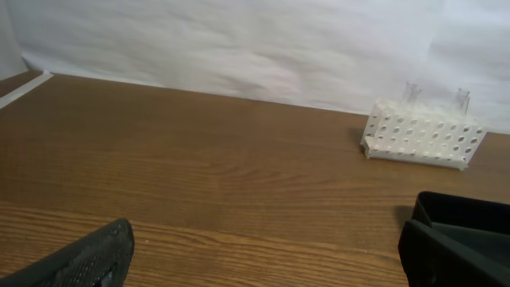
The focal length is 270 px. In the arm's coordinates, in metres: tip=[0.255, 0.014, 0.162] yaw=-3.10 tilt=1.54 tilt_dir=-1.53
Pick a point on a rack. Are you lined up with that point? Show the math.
Rack: at (422, 133)
Going straight down, the gripper lands: below the image
Error right in the image: about 0.251 m
Error up in the image: about 0.342 m
Image right, in the arm's axes = (cos(yaw), sin(yaw)) = (cos(-3.10), sin(-3.10)) = (-0.999, -0.042)
Image up, in the arm's axes = (-sin(yaw), cos(yaw)) = (0.042, -0.999)
Move = error right * image right + error up * image up = 0.251 * (-0.999, -0.042) + 0.342 * (0.042, -0.999) = (-0.236, -0.352) m
Target = tip + move = (0.255, 0.014) + (-0.236, -0.352) = (0.019, -0.338) m
Distance to move = sqrt((-0.236)^2 + (-0.352)^2) = 0.424 m
Lined up (within 0.02 m)? 0.424 >= 0.02, so no
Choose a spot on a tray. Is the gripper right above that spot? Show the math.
Tray: at (481, 229)
Going straight down, the gripper lands: below the image
Error right in the image: about 0.287 m
Error up in the image: about 0.197 m
Image right, in the arm's axes = (cos(yaw), sin(yaw)) = (cos(-3.10), sin(-3.10)) = (-0.999, -0.042)
Image up, in the arm's axes = (-sin(yaw), cos(yaw)) = (0.042, -0.999)
Move = error right * image right + error up * image up = 0.287 * (-0.999, -0.042) + 0.197 * (0.042, -0.999) = (-0.278, -0.209) m
Target = tip + move = (0.255, 0.014) + (-0.278, -0.209) = (-0.023, -0.195) m
Distance to move = sqrt((-0.278)^2 + (-0.209)^2) = 0.348 m
Lined up (within 0.02 m)? 0.348 >= 0.02, so no
